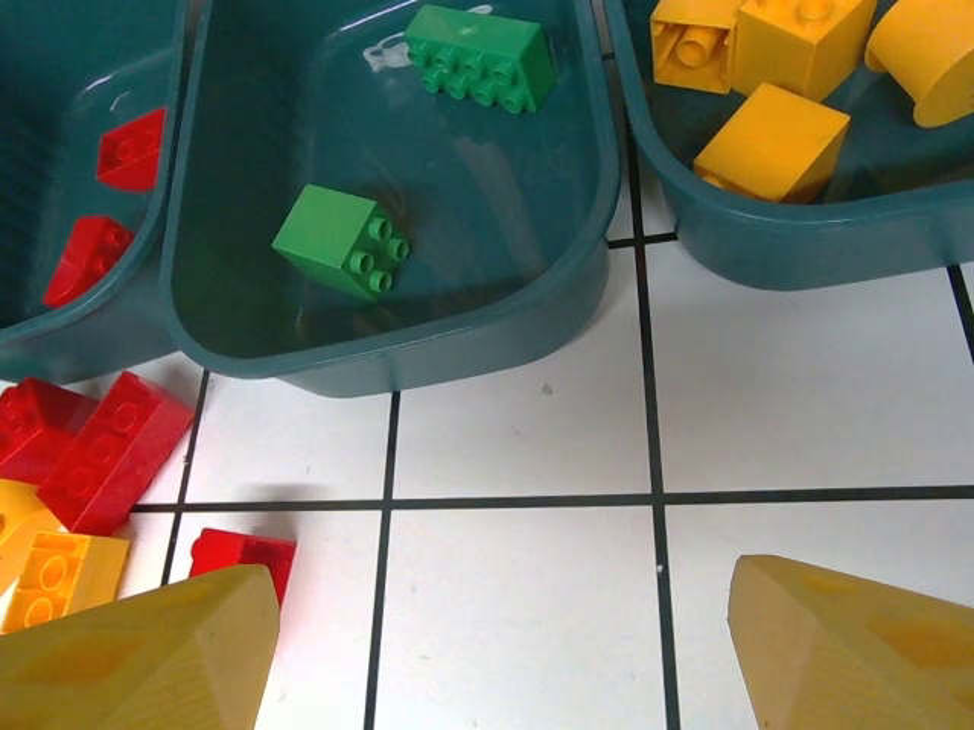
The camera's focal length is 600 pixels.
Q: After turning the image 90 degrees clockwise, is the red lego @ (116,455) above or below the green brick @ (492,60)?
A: Above.
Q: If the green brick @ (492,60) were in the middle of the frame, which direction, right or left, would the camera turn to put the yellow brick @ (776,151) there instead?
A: Right.
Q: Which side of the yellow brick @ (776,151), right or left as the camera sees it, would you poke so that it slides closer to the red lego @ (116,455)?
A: Right.
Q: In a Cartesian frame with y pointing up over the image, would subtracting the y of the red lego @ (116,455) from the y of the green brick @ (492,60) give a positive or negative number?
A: Positive.
